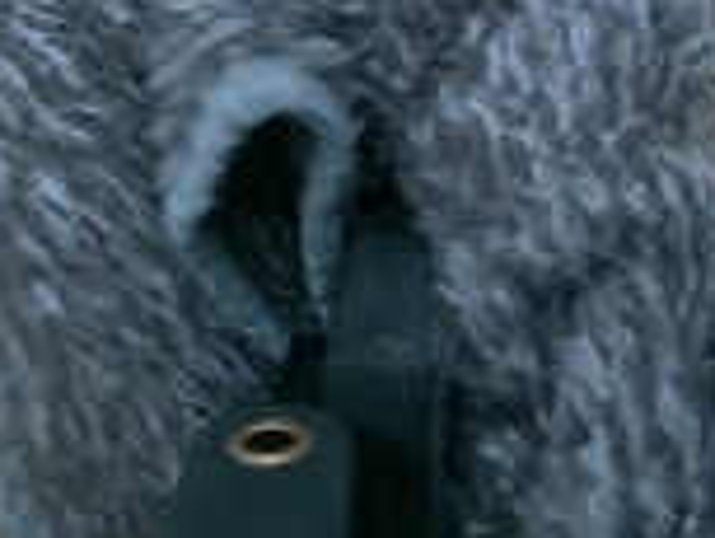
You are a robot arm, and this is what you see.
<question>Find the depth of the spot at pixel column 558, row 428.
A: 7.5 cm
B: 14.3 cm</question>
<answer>A</answer>
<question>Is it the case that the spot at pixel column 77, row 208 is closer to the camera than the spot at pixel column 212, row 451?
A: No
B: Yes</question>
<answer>A</answer>
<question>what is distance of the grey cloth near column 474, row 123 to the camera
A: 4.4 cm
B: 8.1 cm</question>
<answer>B</answer>
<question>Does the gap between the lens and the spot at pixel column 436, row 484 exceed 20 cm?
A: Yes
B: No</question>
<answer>B</answer>
